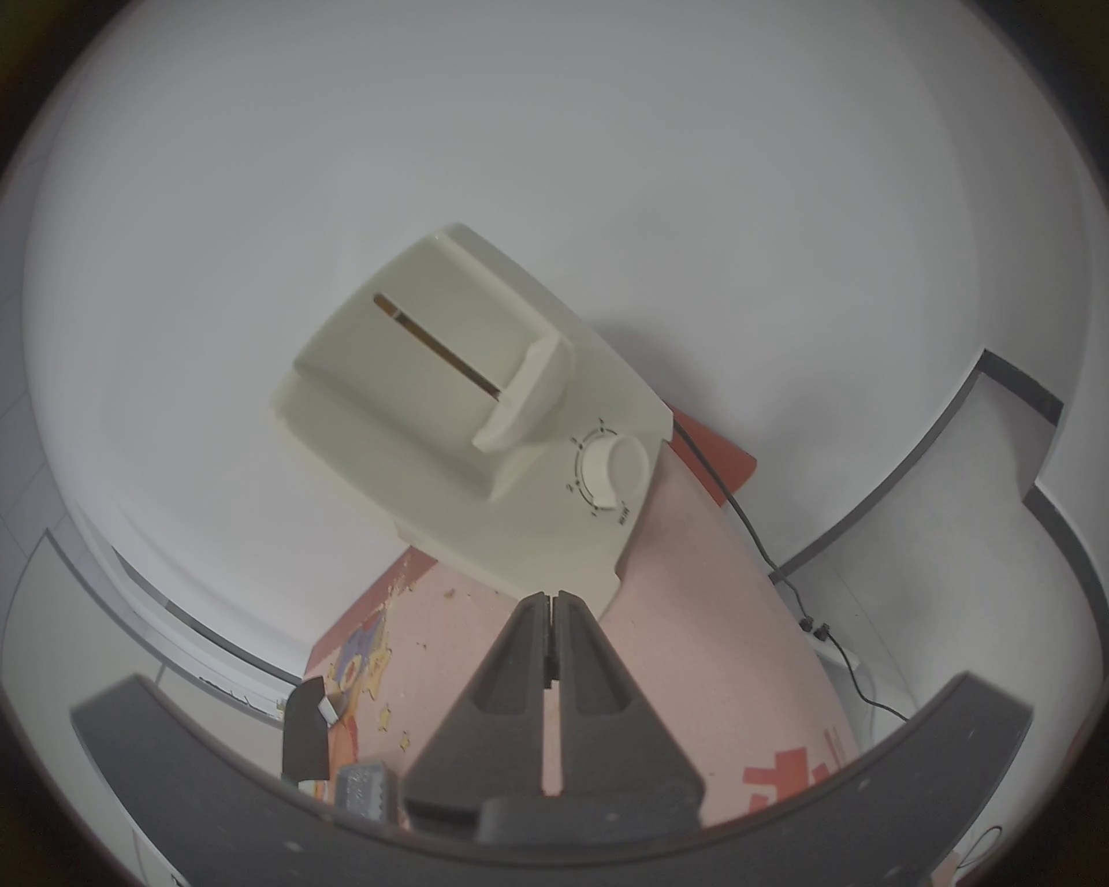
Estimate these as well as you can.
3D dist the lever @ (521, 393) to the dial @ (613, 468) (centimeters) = 5
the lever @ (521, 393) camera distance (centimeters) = 10
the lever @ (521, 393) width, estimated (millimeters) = 19
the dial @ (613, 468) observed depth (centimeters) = 12
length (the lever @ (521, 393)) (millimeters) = 50
